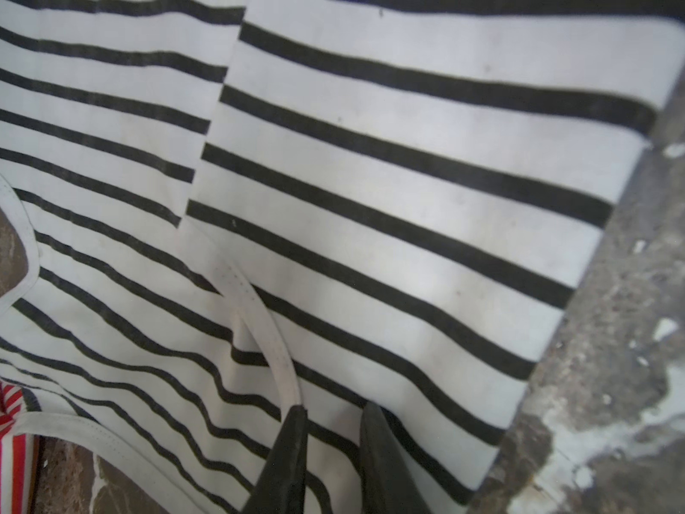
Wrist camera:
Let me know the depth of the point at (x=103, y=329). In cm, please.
It's 14.3cm away.
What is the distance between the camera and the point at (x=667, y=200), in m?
Roughly 0.068m from the viewpoint.
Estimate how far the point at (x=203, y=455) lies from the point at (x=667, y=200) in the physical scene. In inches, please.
roughly 7.0in
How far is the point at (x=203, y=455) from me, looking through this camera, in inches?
Depth: 5.0in.
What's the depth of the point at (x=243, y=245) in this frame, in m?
0.106m from the camera.
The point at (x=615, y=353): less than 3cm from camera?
No
